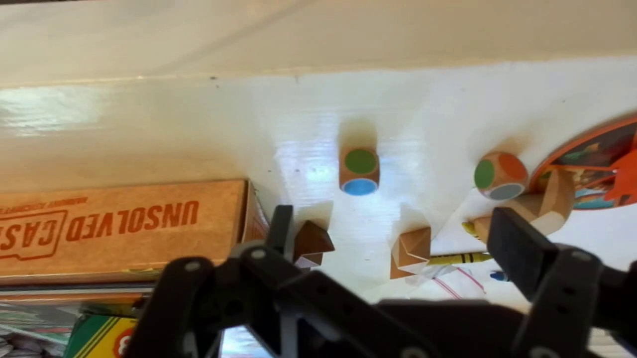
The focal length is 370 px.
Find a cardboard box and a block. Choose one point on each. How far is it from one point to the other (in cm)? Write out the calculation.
Cardboard box: at (93, 235), depth: about 20.1 cm
Block: at (359, 167), depth: about 18.2 cm
Offset across the image: about 14.9 cm
Depth offset = 20.1 - 18.2 = 1.9 cm
Total distance = sqrt(offset across the image^2 + depth offset^2) = sqrt(14.9^2 + 1.9^2) = 15.0 cm
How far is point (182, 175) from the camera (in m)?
0.212
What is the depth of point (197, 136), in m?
0.183
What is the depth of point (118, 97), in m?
0.161
